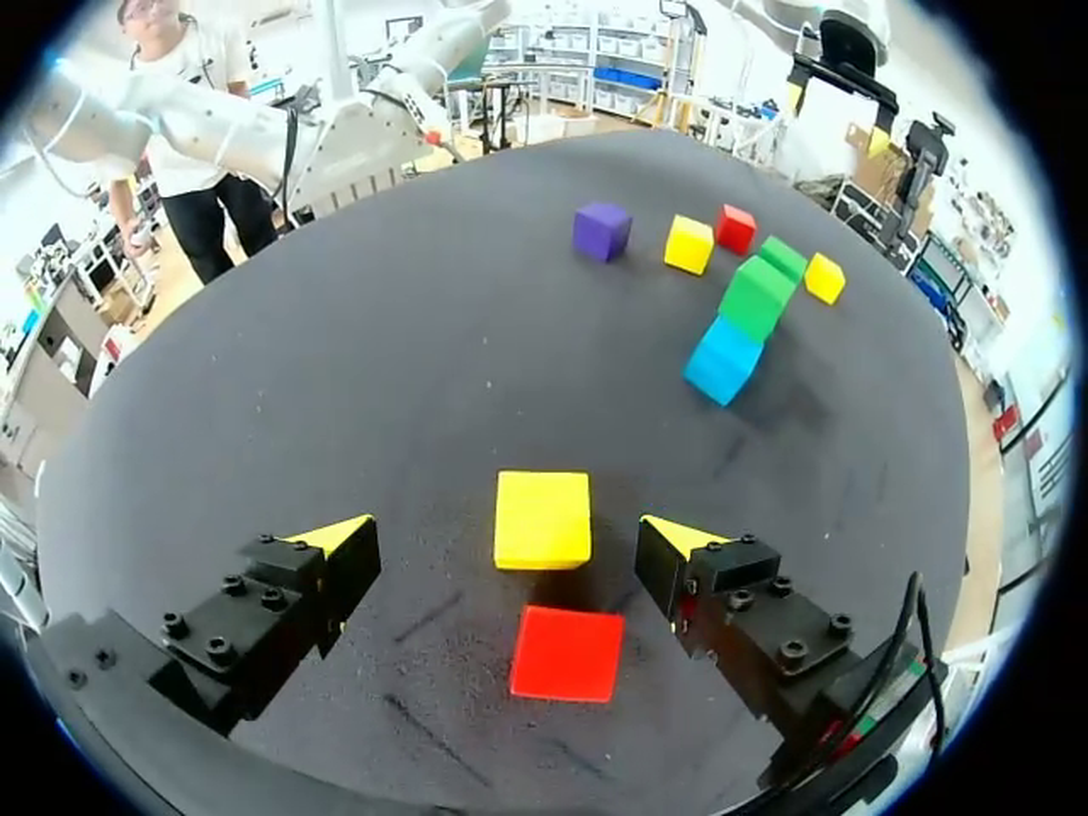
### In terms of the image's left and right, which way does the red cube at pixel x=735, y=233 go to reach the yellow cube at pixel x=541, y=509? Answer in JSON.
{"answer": "left"}

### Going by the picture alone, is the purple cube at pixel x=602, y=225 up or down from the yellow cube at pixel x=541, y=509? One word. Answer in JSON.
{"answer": "up"}

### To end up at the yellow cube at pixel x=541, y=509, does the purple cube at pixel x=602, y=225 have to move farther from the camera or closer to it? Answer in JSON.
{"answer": "closer"}

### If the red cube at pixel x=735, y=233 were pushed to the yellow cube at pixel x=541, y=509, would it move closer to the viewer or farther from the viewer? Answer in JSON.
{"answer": "closer"}

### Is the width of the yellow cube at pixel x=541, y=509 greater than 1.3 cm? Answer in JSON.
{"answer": true}

